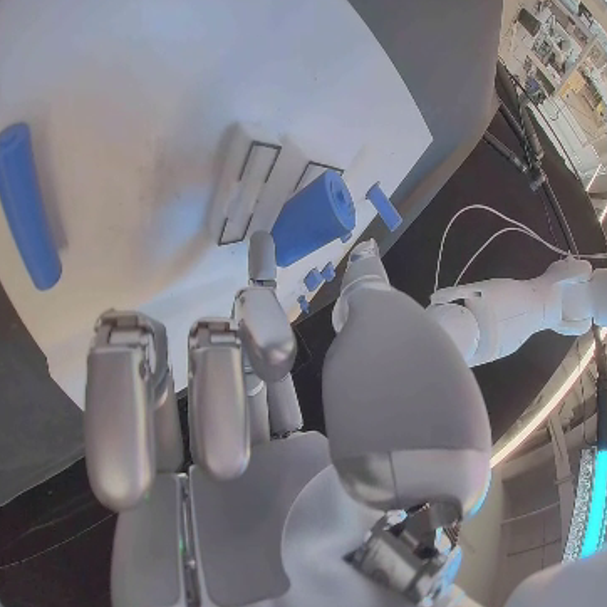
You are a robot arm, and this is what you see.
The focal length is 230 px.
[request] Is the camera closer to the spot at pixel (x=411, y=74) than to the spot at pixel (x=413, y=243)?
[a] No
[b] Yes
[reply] b
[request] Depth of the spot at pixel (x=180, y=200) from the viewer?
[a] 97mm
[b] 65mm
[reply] a
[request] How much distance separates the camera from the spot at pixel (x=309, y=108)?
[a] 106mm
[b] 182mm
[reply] a
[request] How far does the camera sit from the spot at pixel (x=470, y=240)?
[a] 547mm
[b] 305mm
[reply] a
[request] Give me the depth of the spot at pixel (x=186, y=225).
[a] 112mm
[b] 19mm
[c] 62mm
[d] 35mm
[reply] a
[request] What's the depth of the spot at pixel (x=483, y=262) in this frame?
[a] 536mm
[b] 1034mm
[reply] a
